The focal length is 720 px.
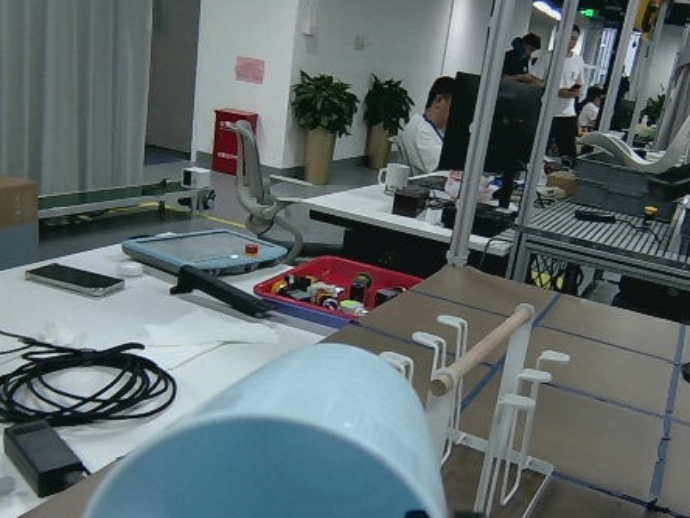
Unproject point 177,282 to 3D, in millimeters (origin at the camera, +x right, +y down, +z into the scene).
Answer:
(-310, 44, 1371)

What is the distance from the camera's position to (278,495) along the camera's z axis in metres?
0.207

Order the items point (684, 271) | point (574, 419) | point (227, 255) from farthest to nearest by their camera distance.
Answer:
point (684, 271) → point (227, 255) → point (574, 419)

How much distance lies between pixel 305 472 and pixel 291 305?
108.8 cm

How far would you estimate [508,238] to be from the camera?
209.0 cm

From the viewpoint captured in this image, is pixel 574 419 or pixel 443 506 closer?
pixel 443 506

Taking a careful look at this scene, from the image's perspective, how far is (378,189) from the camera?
2.640 metres

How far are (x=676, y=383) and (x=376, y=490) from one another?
37.99 inches

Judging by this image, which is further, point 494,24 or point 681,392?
point 494,24

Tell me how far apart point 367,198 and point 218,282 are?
1.195 metres

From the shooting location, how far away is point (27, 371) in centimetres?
97.4

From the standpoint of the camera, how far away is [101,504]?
159 mm

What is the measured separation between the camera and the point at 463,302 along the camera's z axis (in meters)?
1.272

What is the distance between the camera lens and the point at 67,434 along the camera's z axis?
0.865m

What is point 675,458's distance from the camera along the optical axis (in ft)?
2.676

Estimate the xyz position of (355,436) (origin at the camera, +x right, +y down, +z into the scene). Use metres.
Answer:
(0.002, 0.035, 0.140)

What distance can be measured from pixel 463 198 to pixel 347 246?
3.065 feet

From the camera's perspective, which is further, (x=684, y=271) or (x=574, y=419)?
(x=684, y=271)

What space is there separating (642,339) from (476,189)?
436 mm

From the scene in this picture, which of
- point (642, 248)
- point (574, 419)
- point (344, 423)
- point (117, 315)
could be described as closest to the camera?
point (344, 423)

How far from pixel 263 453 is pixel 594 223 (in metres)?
2.160

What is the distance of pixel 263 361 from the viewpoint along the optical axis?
1.124m

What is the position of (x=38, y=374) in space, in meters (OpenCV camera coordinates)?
(-0.405, 0.153, 0.980)
